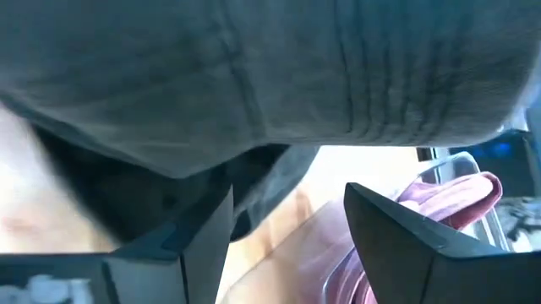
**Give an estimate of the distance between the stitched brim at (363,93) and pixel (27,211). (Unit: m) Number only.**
0.19

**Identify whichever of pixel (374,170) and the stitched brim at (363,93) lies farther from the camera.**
pixel (374,170)

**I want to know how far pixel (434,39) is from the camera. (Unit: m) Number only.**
0.06

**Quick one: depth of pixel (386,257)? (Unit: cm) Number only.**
8

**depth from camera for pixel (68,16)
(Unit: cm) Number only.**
7

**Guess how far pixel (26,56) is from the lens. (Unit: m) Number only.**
0.08

